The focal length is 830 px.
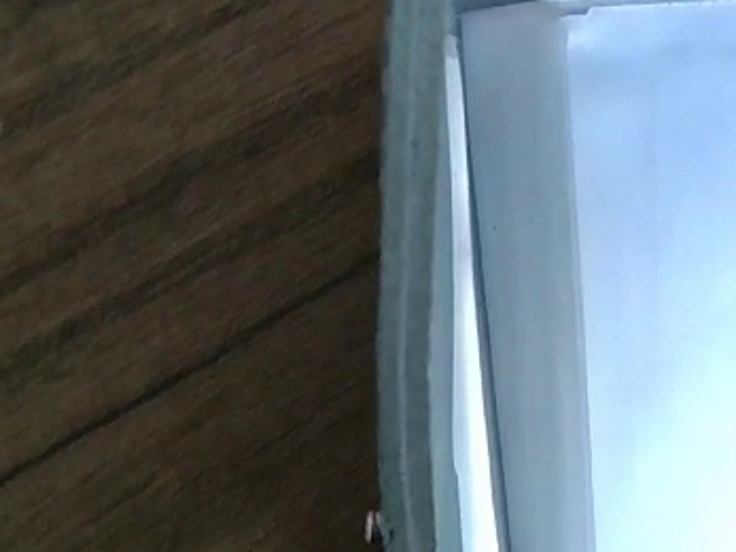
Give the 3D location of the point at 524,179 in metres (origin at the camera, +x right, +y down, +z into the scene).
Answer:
(0.021, -0.013, 0.113)

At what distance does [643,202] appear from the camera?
0.369 feet

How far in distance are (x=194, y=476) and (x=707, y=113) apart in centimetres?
8.4

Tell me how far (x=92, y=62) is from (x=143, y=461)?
0.160 ft

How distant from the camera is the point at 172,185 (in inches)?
4.12

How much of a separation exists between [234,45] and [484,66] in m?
0.032

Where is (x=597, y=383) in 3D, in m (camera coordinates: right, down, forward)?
(0.033, 0.015, 0.116)

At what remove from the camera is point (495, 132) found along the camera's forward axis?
11.2 cm

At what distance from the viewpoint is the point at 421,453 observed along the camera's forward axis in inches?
3.48

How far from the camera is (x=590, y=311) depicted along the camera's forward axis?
114 mm

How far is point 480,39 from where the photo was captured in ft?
0.363

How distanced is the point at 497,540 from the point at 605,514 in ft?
0.054

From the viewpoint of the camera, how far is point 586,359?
0.378 feet

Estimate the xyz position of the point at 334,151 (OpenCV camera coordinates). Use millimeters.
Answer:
(-4, -17, 113)

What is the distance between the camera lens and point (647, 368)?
0.116m

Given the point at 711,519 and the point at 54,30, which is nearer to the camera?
the point at 54,30

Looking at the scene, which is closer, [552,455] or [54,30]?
[54,30]

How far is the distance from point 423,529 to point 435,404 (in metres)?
0.034

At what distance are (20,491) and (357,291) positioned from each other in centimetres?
4.9

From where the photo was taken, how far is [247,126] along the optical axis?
0.108 metres
